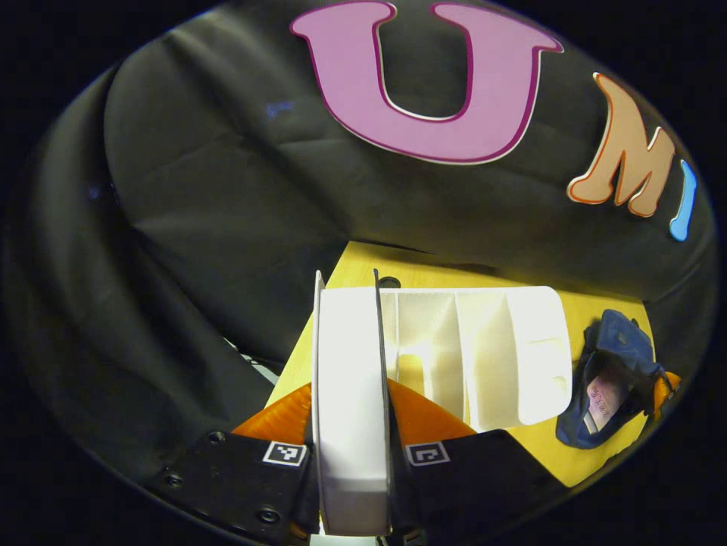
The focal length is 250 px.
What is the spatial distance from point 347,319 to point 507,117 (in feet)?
0.90

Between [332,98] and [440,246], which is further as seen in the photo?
[440,246]

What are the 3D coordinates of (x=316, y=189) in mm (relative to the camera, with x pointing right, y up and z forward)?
(-83, 170, 404)

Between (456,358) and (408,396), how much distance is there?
0.17 metres

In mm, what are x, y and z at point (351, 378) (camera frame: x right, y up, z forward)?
(-6, -60, 111)

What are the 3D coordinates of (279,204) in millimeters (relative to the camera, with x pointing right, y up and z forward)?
(-159, 148, 423)

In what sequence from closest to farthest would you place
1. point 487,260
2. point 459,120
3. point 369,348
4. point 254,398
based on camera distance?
point 369,348 → point 459,120 → point 487,260 → point 254,398

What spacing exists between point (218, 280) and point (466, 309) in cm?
45.6

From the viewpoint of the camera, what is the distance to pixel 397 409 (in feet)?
0.33

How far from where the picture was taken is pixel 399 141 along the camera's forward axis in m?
0.27

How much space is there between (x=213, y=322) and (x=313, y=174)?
43.3 cm

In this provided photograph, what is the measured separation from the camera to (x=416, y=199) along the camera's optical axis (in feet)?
1.20

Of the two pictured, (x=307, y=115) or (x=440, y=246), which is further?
(x=440, y=246)

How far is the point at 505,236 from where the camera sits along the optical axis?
37.5 cm

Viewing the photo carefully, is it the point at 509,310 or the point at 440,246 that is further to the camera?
the point at 440,246

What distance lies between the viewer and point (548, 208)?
285 mm

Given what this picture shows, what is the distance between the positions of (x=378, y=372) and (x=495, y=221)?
13.86 inches

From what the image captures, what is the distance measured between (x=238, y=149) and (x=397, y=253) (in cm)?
44.0

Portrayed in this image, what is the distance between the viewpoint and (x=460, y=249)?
17.76 inches

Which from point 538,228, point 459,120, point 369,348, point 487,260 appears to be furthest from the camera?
point 487,260

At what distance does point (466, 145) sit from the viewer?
22.8 centimetres

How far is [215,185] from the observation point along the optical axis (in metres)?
0.33

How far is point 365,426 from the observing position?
92 mm
